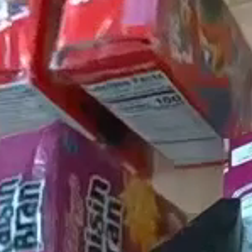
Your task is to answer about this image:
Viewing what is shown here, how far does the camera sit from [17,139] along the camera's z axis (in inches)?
8.07

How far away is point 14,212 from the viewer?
19.1 centimetres

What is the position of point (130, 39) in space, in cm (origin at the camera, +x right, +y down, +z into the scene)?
(0.3, -3.1, 20.4)

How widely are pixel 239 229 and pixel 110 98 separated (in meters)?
0.140

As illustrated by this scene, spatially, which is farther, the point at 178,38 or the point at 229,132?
the point at 229,132

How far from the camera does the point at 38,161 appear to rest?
197mm

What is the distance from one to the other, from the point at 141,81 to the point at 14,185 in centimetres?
5.9

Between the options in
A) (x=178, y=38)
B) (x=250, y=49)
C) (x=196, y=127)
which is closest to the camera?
(x=178, y=38)

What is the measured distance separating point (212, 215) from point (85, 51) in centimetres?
12.8

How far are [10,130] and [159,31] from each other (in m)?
0.085

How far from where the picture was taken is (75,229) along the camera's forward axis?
0.638 ft

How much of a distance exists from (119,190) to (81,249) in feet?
0.128

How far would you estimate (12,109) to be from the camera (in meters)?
0.241

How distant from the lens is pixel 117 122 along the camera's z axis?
0.275 metres

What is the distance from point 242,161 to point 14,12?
0.143 m

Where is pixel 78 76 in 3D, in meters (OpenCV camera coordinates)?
(-0.016, -0.018, 0.219)

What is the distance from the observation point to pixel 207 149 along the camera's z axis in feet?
0.893

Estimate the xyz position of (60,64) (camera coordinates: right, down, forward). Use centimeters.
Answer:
(-2.2, -2.2, 21.5)

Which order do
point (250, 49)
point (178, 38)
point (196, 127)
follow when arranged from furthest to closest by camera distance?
point (250, 49) → point (196, 127) → point (178, 38)

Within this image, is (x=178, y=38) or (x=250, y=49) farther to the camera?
(x=250, y=49)

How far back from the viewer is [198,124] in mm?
247

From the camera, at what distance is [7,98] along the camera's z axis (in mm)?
234
